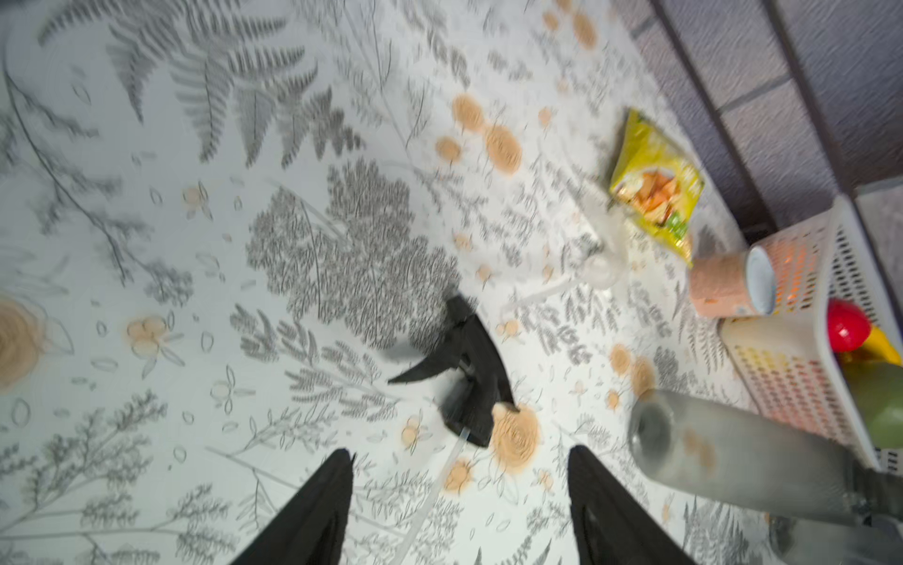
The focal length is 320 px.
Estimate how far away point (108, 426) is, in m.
0.138
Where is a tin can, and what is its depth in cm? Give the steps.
Location: (732, 281)
Opposite edges: (730, 254), (734, 317)
Size in pixels = √((734 − 730)² + (317 − 254)²) = 63 px
True size ≈ 6.8 cm
Depth = focal length × true size / size in pixels = 320 × 6.8 / 63 = 34.5 cm
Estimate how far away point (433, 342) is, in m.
0.219
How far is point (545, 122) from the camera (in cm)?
30.4
